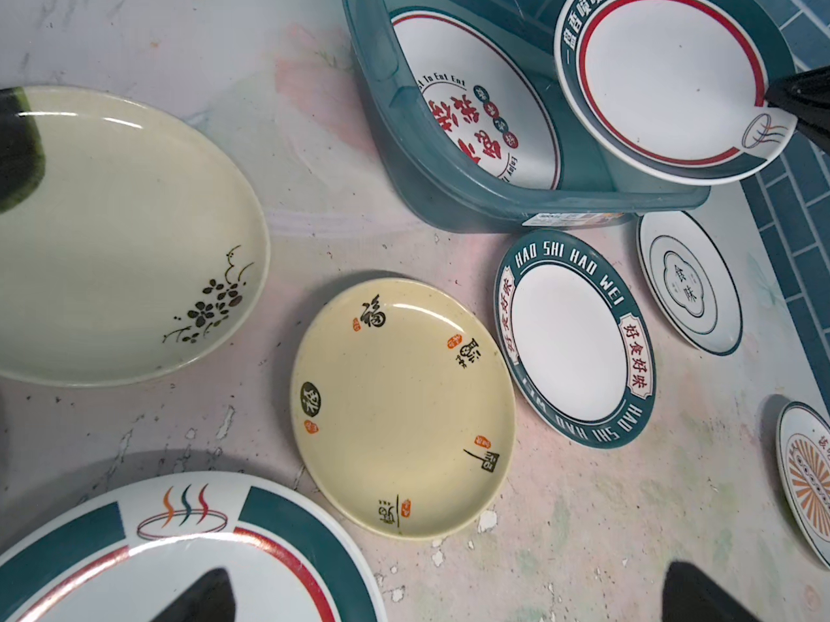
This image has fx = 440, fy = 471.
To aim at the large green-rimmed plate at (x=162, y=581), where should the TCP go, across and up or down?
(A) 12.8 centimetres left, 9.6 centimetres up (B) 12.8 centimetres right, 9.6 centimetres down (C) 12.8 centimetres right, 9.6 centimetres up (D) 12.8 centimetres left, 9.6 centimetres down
D
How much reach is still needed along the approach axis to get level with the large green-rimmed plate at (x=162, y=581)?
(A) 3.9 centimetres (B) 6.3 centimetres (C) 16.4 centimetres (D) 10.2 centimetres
B
